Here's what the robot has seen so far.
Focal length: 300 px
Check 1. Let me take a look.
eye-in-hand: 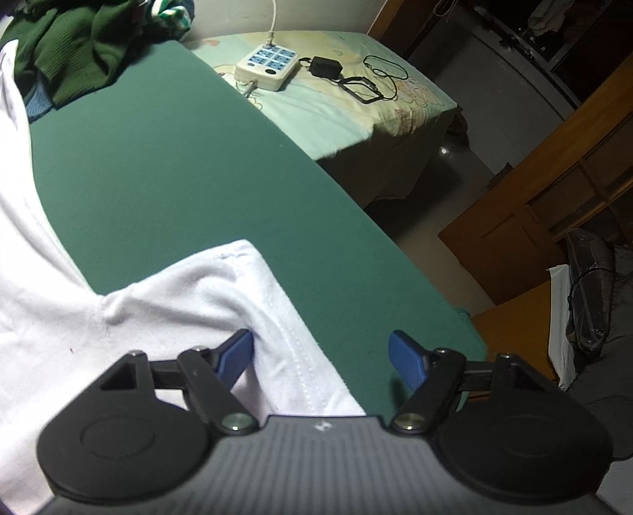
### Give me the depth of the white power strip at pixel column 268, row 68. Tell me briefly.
Close to 47.0 cm.

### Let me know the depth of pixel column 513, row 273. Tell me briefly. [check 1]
129.5 cm or so.

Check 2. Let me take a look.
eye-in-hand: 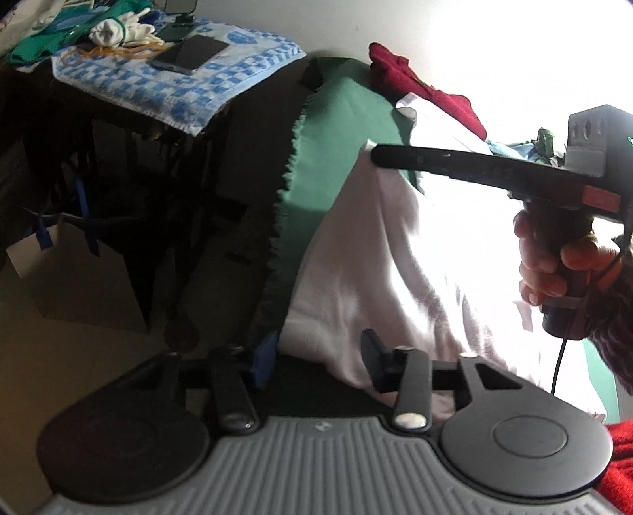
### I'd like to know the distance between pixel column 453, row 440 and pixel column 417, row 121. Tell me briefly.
About 49.7 cm, straight-line.

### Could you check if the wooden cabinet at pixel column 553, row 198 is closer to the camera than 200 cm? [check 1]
yes

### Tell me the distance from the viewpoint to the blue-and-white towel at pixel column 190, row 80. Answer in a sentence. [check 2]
It's 30.8 cm away.

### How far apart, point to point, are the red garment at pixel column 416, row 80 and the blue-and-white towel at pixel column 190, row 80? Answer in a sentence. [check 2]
It comes to 43.5 cm.

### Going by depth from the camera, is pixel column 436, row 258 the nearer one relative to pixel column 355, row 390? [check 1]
no

